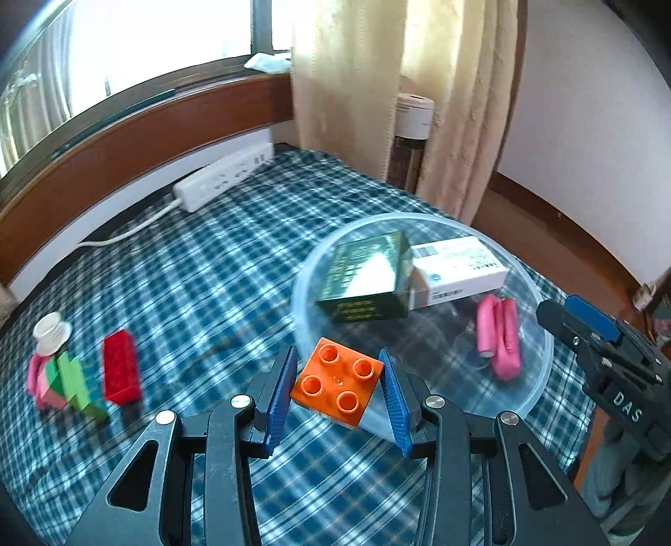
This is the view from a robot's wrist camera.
### Determine whether pixel [552, 324] is positioned at a distance of less than 9 inches from the camera.
yep

### Determine whether the white medicine box at [457, 269] is positioned at a distance of less than 3.6 inches from the camera.
nope

### Determine whether the orange four-stud brick at [338, 380] is positioned at a distance of less than 6.7 inches from the camera.
yep

### Determine whether the white power strip at [222, 177] is positioned at a distance of less than 7.1 inches from the camera.
nope

### Determine whether the red brick at [122, 368] is positioned at a distance of less than 10 inches from the camera.
yep

### Determine whether the blue plaid cloth at [210, 273] is positioned at a distance of less than 4.8 inches from the camera.
nope

### Of the dark green box at [365, 277] and pixel [339, 325], which has the smaller depth?
Of the dark green box at [365, 277] and pixel [339, 325], the one in front from the camera's view is the dark green box at [365, 277].

### i need the depth for pixel [185, 196]
As far as I can tell, pixel [185, 196] is 12 inches from the camera.

